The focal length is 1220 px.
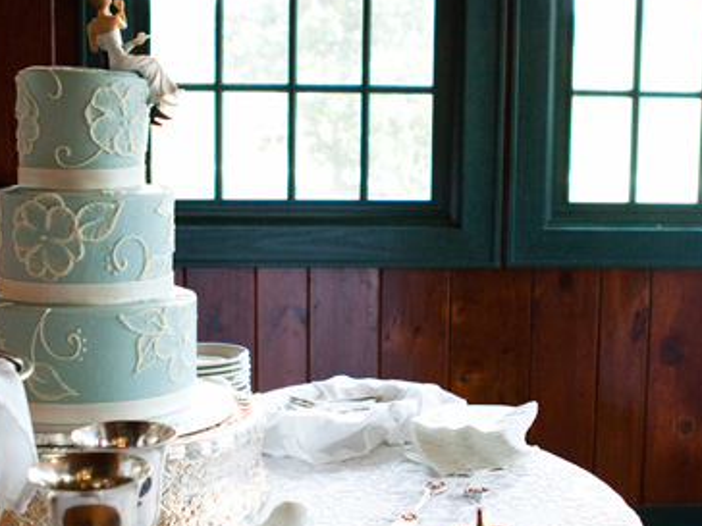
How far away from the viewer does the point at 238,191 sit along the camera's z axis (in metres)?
2.90

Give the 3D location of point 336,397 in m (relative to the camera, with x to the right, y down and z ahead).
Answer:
(-0.02, 0.20, 1.78)

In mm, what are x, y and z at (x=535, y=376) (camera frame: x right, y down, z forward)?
(444, 274, 2918)

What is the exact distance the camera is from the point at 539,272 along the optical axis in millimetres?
2886

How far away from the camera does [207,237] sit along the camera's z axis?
2815 mm

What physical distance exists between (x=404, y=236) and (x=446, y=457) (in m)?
1.37

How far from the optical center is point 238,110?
9.43 ft

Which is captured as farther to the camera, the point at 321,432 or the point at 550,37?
the point at 550,37

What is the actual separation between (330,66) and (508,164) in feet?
1.55

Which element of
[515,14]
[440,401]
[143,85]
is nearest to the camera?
[143,85]

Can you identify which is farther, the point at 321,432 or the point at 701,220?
the point at 701,220

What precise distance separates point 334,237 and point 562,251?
0.54 m

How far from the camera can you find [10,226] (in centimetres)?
130

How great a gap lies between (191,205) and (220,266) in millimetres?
166

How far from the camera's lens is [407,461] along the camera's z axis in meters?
1.57

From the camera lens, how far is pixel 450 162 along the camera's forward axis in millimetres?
2882

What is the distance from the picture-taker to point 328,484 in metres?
1.47

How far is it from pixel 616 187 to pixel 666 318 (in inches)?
13.3

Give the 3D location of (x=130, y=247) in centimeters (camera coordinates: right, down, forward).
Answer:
(-23, -2, 130)

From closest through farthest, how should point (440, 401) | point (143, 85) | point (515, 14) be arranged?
1. point (143, 85)
2. point (440, 401)
3. point (515, 14)

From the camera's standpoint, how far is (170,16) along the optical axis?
9.35ft

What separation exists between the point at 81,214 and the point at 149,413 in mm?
223

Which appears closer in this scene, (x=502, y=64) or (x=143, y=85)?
(x=143, y=85)
